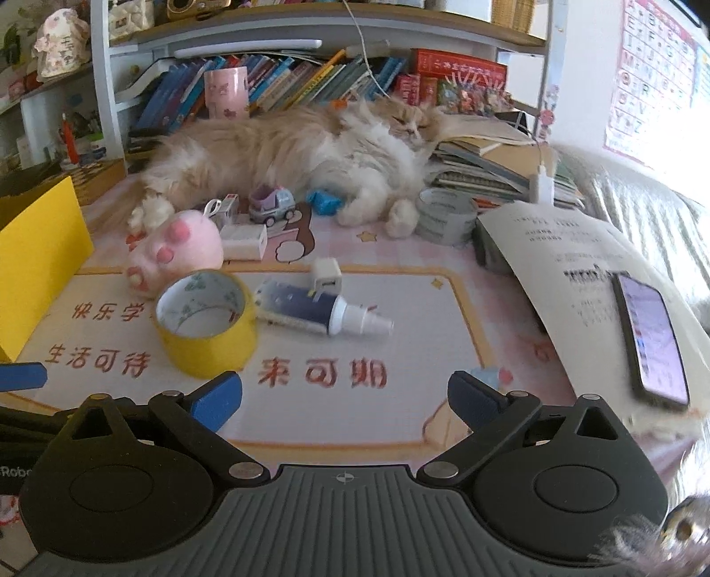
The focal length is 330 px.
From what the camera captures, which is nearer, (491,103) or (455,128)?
(455,128)

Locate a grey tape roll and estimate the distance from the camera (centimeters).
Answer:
(445,214), 36.9 centimeters

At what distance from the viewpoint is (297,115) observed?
45.5cm

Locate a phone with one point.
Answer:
(649, 341)

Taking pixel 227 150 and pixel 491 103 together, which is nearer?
pixel 227 150

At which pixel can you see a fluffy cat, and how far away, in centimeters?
[302, 151], 42.4 centimeters

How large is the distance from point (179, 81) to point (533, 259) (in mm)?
751

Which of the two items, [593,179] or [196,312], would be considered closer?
[196,312]

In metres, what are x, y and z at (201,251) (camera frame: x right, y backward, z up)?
(-0.128, -0.280, 0.040)

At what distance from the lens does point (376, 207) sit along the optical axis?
415 millimetres

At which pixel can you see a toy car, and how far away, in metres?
(270, 204), 0.397 metres

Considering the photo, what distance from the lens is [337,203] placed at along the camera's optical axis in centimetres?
42.6

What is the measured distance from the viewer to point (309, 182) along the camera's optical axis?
443mm

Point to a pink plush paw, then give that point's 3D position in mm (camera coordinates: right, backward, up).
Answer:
(176,253), at (-148, -270, 38)

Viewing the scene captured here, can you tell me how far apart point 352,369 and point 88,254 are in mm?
386

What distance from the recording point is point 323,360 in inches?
10.04

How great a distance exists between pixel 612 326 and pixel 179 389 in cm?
37.1

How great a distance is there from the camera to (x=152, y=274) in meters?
0.273

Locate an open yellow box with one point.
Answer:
(37, 257)

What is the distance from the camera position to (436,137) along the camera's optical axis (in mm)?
448

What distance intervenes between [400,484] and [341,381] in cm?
18.9

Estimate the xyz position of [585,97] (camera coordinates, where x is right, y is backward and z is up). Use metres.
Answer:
(0.746, -0.676, 0.610)

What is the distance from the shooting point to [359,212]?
407mm
